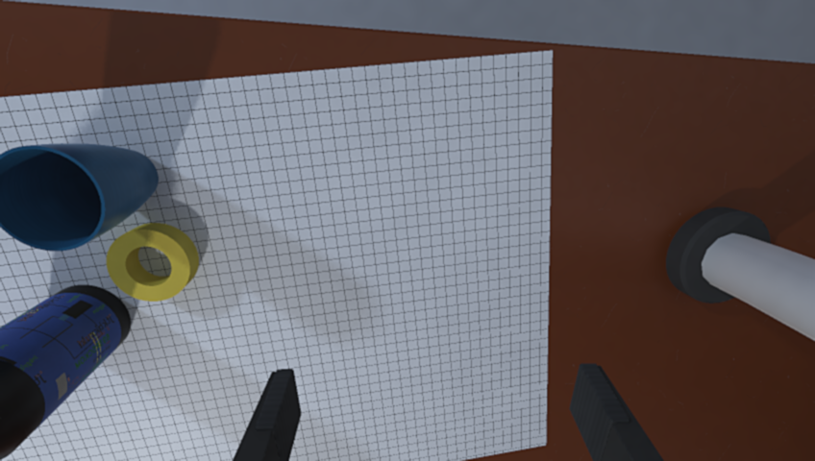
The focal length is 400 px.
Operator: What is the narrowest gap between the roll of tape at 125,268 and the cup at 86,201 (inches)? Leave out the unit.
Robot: 0.6
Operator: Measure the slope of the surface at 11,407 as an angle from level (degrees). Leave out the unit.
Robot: 63
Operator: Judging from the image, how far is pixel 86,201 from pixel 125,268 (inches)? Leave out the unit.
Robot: 2.1
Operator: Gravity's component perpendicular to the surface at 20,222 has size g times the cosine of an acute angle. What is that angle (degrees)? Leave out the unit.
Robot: 89
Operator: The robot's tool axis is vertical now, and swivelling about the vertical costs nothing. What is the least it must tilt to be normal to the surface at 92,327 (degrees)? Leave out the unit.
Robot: 90
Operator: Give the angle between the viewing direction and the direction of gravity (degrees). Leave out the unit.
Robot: 18
